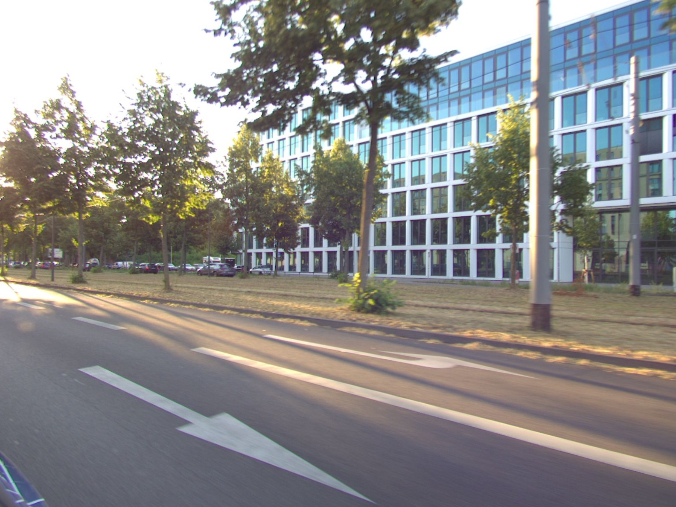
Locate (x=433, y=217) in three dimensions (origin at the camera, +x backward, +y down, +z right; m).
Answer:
(-47.44, -3.92, 10.62)

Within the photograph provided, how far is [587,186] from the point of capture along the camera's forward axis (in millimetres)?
16801

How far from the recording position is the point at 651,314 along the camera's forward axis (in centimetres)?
1070

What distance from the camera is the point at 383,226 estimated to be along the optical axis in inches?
2059

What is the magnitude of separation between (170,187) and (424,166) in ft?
121

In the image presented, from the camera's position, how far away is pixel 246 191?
103 feet

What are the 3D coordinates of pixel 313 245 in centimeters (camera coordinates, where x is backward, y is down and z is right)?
(-6069, -115, -348)

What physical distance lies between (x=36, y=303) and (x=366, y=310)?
40.7ft

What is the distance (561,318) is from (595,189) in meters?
10.7

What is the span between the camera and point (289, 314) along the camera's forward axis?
394 inches

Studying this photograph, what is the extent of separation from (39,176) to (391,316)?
24334mm

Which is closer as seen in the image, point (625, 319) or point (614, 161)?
point (625, 319)

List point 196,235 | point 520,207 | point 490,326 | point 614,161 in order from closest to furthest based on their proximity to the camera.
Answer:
point 490,326, point 520,207, point 614,161, point 196,235

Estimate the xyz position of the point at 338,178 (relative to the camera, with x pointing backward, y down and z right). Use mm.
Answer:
(-25255, -4308, 12)

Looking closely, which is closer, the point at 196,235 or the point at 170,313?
the point at 170,313

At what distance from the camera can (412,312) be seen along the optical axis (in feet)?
36.8

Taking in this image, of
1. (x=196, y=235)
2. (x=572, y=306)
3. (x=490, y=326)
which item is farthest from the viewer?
(x=196, y=235)

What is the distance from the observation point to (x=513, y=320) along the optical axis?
9664mm

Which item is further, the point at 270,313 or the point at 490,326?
the point at 270,313

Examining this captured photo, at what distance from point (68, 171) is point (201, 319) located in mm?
16159

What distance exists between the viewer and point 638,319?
32.2 ft

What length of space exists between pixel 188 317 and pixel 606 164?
3814 cm

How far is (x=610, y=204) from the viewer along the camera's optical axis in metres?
36.2
